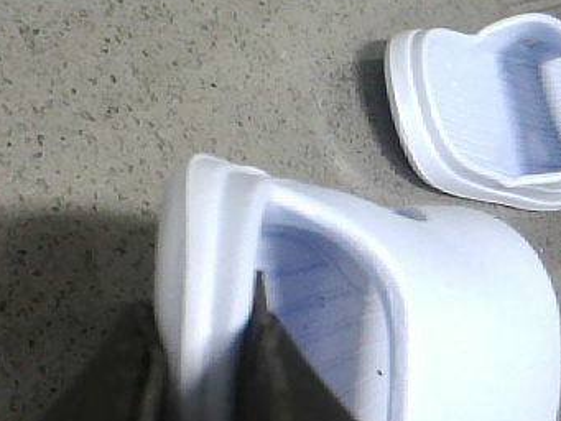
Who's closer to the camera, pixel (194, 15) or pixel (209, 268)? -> pixel (209, 268)
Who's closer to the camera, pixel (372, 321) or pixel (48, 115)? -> pixel (372, 321)
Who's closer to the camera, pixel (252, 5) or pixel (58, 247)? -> pixel (58, 247)
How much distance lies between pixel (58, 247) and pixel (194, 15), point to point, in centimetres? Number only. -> 12.4
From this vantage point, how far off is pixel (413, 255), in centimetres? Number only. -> 17.3
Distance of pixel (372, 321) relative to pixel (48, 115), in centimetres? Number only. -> 12.1
